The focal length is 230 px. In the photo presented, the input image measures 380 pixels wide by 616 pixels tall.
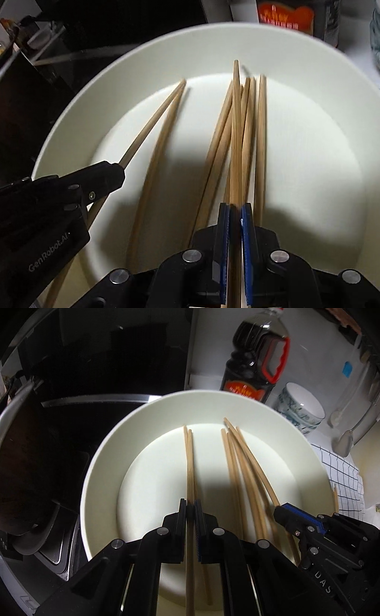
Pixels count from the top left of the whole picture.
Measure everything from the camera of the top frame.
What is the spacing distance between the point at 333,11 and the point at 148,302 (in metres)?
0.264

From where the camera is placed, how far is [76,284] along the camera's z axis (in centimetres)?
16.1

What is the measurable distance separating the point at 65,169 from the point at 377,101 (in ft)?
0.898

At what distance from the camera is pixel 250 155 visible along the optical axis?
17.6 cm

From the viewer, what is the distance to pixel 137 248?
0.570ft

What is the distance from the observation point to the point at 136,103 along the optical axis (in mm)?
255

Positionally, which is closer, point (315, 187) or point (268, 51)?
point (315, 187)

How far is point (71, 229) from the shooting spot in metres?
0.093

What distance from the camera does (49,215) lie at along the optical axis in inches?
3.61

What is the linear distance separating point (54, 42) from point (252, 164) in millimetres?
967

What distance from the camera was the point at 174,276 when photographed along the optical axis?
0.226 ft

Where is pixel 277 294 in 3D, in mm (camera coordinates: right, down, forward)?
(27, 47, 62)

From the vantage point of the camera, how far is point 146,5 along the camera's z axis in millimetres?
291

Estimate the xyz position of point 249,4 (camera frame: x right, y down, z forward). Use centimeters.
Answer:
(8.0, -23.1, 29.1)

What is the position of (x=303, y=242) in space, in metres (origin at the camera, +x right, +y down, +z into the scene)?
(0.074, 0.060, 0.132)

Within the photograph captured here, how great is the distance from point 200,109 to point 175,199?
0.091 m

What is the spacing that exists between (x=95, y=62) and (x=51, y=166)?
1.057 feet

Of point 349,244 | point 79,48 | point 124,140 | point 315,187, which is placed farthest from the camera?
point 79,48

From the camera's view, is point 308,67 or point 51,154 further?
point 51,154

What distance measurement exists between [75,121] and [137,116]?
2.75 inches

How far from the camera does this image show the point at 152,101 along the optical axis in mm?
251

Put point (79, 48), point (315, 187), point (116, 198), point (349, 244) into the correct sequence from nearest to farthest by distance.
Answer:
point (349, 244)
point (315, 187)
point (116, 198)
point (79, 48)

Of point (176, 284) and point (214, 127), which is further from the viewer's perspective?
point (214, 127)
